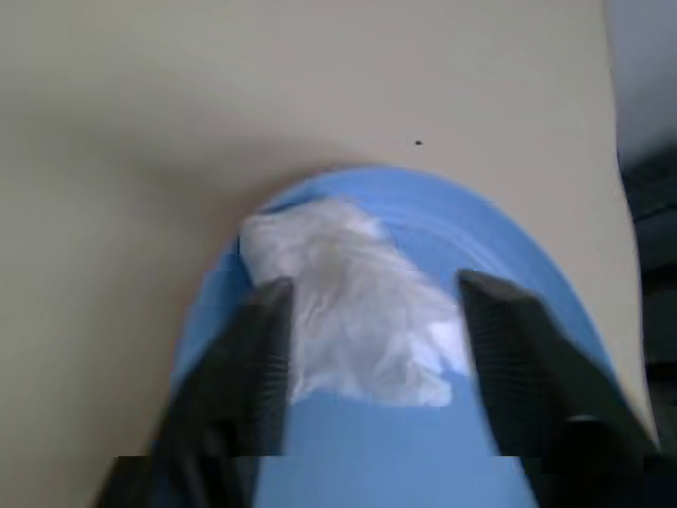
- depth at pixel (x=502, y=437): 8.1 cm
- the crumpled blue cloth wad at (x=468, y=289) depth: not in the image
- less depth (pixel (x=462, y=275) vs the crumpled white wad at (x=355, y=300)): pixel (x=462, y=275)
